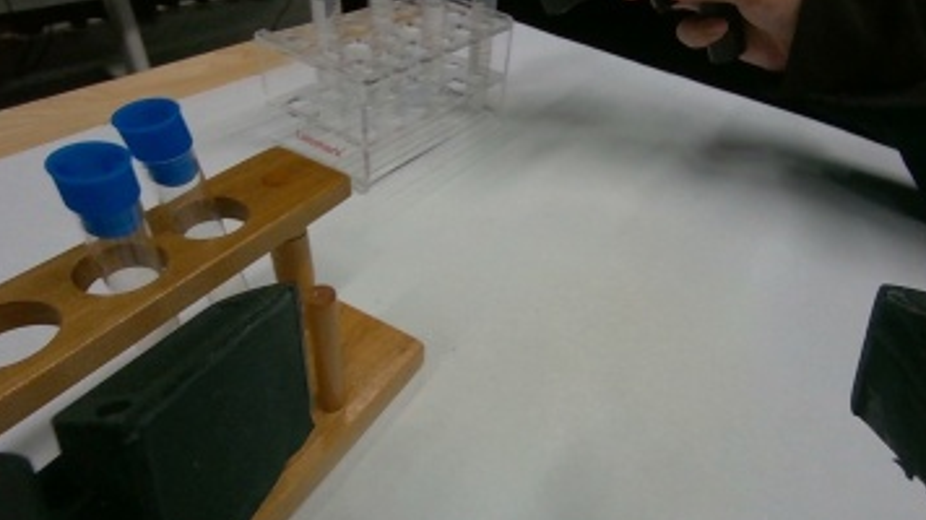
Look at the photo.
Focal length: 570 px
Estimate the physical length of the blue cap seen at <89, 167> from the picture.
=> 0.9in
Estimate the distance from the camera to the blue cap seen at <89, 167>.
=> 5.1in
